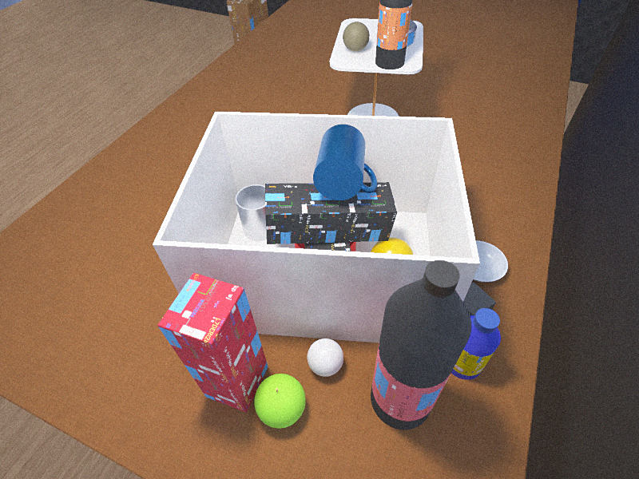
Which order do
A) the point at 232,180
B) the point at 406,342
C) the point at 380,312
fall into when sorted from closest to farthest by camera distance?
the point at 406,342 → the point at 380,312 → the point at 232,180

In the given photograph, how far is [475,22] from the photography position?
4.661ft

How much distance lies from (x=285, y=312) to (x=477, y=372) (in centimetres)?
29.3

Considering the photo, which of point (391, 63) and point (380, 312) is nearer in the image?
point (380, 312)

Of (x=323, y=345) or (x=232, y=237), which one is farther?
(x=232, y=237)

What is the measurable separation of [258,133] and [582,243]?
0.970 meters

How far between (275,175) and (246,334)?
374mm

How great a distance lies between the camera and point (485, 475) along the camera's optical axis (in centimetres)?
53.2

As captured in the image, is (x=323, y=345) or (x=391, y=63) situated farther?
(x=391, y=63)

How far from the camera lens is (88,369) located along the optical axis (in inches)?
25.33

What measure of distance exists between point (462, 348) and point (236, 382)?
28.3cm

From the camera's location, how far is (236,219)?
0.840 m

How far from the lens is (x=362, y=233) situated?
67.2 centimetres

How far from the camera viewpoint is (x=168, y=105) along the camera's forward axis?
44.74 inches

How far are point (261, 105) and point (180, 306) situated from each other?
797mm

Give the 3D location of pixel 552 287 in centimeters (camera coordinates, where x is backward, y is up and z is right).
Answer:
(-130.9, -15.4, 74.3)

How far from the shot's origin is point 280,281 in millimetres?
550

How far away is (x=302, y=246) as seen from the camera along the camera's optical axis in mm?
726

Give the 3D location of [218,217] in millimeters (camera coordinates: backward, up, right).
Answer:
(-734, 39, -181)

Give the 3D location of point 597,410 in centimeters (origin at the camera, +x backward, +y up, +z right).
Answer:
(-76.7, -32.0, 51.9)

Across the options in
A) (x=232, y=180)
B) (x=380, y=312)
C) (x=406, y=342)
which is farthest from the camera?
(x=232, y=180)

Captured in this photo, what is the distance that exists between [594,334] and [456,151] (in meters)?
0.578

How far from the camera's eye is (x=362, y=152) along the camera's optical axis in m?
0.627
